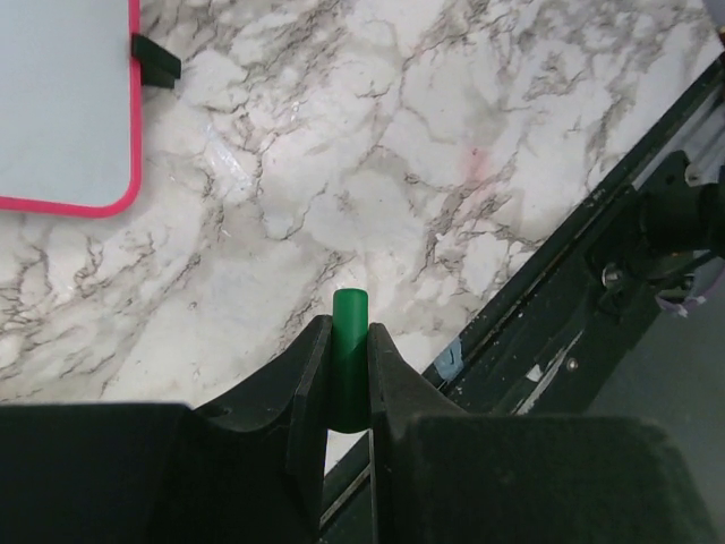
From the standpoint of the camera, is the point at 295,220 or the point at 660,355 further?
the point at 660,355

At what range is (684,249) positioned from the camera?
431 mm

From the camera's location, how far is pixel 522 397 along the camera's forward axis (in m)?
0.390

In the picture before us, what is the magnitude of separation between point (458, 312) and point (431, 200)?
94 mm

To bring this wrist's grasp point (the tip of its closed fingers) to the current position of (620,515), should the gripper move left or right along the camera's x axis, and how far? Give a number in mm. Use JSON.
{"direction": "right", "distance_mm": 24}

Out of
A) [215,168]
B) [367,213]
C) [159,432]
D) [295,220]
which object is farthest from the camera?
[367,213]

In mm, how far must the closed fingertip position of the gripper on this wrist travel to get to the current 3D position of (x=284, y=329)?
163

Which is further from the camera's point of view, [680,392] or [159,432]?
[680,392]

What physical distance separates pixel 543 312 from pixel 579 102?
0.696ft

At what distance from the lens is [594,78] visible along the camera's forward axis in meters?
0.445

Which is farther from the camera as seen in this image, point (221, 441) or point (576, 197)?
point (576, 197)

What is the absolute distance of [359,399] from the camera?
0.125 metres

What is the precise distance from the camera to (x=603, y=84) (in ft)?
1.478

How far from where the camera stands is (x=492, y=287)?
0.380m

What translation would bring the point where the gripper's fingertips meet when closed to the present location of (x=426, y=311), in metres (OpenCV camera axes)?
(0.055, 0.008, 0.203)

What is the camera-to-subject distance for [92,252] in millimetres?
257

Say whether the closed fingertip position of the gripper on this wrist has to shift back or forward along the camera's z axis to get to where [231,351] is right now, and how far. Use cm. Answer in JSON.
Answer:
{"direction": "forward", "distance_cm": 13.9}

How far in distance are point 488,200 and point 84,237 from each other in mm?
301

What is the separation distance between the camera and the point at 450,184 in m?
0.365

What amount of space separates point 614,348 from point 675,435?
0.141 metres

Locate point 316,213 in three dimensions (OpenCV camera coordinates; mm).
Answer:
(-35, -45, 316)

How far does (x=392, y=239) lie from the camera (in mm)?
341

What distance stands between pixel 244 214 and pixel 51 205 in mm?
109

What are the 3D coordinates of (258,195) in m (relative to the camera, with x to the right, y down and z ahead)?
(-0.072, -0.055, 0.299)

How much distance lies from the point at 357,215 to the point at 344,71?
10.8cm

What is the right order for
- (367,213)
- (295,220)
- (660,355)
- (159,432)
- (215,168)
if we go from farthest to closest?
(660,355)
(367,213)
(295,220)
(215,168)
(159,432)

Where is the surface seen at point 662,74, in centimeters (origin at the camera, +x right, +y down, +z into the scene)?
(33.3, -22.8, 49.2)
